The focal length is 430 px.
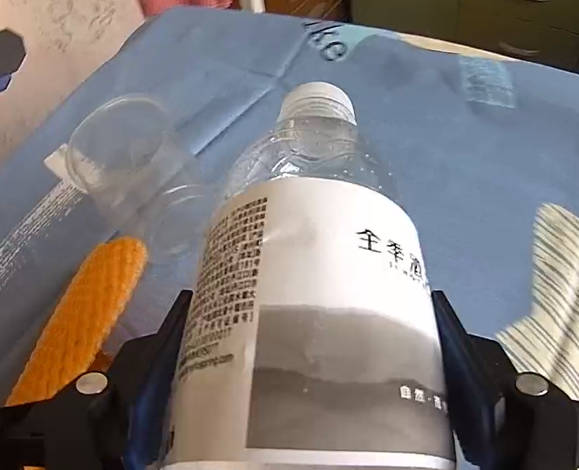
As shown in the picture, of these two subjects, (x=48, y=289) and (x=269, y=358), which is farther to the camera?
(x=48, y=289)

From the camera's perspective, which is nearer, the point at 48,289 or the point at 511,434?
the point at 511,434

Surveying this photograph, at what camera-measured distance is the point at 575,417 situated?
0.062 m

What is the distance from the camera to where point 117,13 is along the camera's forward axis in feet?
3.041

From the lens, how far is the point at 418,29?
1390mm

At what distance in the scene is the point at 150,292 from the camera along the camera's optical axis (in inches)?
9.62

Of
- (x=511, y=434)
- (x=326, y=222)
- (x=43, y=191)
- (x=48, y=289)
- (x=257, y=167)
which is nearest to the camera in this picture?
(x=511, y=434)

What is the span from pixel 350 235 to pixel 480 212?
18.3 cm

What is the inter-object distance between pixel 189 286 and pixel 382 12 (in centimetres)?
148.6

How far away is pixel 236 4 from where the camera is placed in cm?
101.2

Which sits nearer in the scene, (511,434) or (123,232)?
(511,434)

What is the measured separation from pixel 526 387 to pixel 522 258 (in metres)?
0.175

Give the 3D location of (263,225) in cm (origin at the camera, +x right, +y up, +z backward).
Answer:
(-0.6, 0.2, -10.0)

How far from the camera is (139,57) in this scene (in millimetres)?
402

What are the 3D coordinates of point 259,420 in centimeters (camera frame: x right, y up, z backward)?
(-0.6, -3.3, -7.0)

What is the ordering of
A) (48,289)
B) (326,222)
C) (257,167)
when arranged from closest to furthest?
(326,222) → (257,167) → (48,289)

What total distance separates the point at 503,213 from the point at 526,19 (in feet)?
4.376

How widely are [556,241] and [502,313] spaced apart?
64 millimetres

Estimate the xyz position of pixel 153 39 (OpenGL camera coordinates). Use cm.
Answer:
(-15.0, 20.8, -41.5)

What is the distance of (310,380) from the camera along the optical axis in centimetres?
7.4

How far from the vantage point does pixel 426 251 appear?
0.778ft

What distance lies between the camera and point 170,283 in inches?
9.71

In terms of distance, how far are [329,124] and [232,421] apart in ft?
0.316
